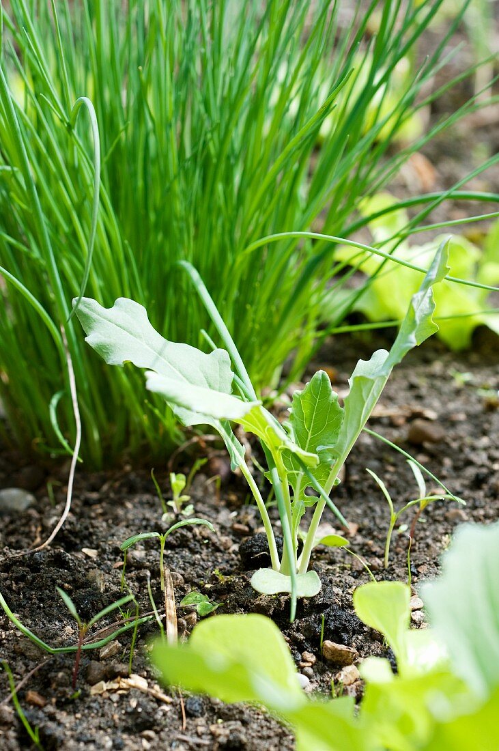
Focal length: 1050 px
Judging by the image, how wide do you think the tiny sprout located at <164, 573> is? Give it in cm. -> I'd put it at 3.0 cm.
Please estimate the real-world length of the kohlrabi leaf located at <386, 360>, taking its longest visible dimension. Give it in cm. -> It comes to about 6.6 cm.
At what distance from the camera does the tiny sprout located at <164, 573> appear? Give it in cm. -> That's 33.3 cm.
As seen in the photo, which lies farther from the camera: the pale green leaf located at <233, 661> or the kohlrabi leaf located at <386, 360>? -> The kohlrabi leaf is the more distant one.
